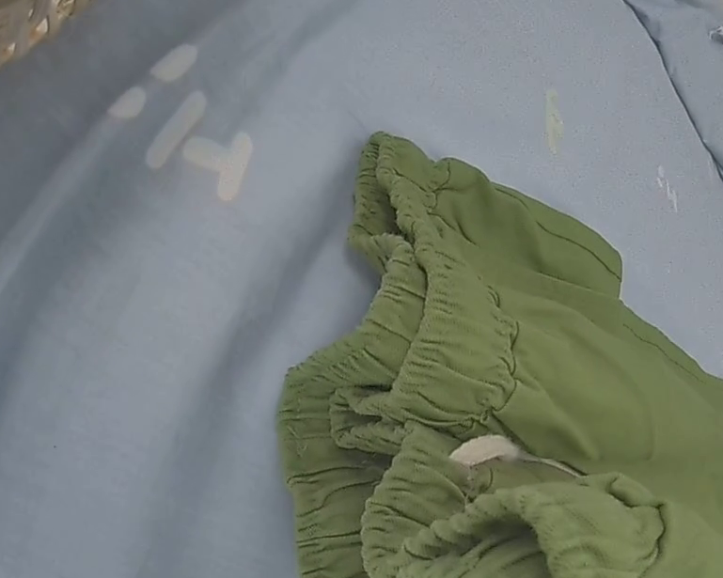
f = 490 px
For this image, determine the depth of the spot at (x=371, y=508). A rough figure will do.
It's roughly 11 cm from the lens.
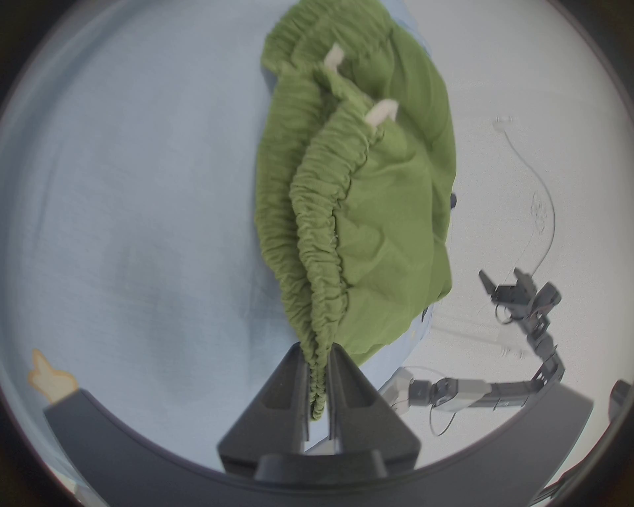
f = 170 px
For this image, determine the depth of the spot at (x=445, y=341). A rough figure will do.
It's roughly 68 cm from the lens.
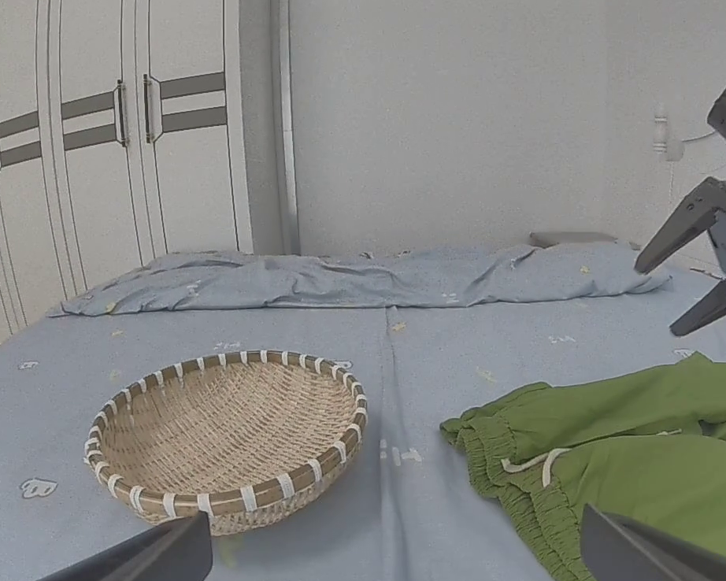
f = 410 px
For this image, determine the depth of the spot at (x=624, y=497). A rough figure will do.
It's roughly 28 cm from the lens.
